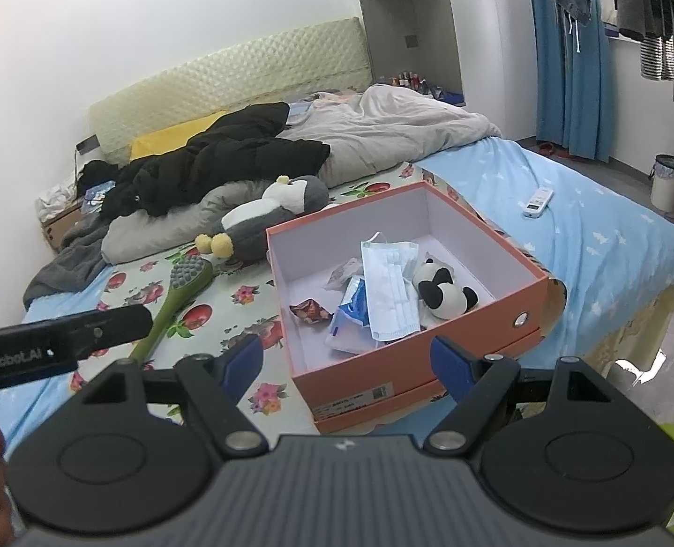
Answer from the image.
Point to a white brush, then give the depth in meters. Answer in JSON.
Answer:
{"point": null, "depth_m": null}
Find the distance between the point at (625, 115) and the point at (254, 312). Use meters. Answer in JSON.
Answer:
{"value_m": 2.526}
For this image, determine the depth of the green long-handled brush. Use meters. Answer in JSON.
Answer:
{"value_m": 0.662}
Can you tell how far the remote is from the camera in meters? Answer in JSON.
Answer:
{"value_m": 0.674}
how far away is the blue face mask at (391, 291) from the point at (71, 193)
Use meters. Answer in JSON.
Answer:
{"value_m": 2.091}
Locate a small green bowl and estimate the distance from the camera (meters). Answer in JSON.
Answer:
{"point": null, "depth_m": null}
